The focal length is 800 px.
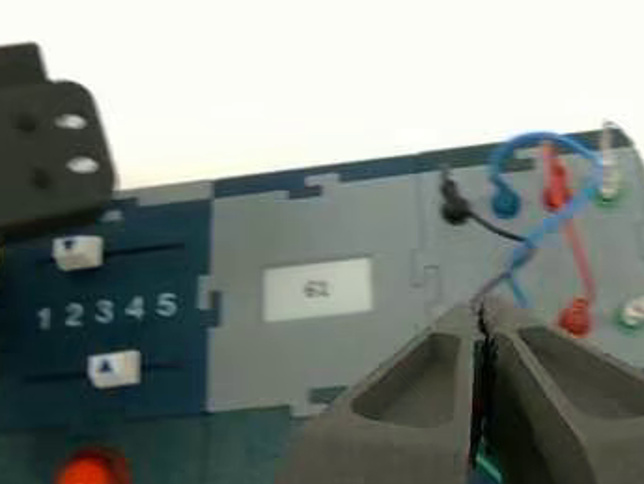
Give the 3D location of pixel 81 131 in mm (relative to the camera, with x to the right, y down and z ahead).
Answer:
(-78, -36, 270)

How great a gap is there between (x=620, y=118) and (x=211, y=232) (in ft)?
0.783

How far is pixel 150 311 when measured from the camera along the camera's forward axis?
0.367 meters

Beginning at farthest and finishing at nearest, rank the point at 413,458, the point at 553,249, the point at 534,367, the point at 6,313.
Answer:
the point at 6,313, the point at 553,249, the point at 534,367, the point at 413,458

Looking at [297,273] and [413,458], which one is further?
[297,273]

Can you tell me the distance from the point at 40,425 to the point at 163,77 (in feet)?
0.809

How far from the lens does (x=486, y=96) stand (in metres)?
0.462

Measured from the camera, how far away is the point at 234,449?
33.8 centimetres

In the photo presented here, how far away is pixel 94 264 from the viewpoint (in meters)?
0.375

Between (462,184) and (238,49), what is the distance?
0.225 m

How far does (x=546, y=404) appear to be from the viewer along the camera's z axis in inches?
3.63

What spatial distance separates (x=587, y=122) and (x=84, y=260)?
27.7cm

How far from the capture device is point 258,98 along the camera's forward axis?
0.502 metres

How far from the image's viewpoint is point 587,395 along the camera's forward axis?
0.093 m

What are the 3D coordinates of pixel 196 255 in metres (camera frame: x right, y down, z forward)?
(-0.055, 0.005, 0.371)

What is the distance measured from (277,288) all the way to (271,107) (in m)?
0.175

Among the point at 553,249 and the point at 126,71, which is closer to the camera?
the point at 553,249

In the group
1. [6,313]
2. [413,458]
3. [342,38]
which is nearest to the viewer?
[413,458]

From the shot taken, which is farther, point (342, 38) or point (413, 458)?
point (342, 38)

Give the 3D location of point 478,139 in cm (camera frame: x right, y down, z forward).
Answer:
(9.2, -6.0, 45.4)

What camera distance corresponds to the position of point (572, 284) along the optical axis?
0.324 meters

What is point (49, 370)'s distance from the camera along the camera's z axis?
370 mm

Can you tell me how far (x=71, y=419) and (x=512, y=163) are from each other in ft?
0.723
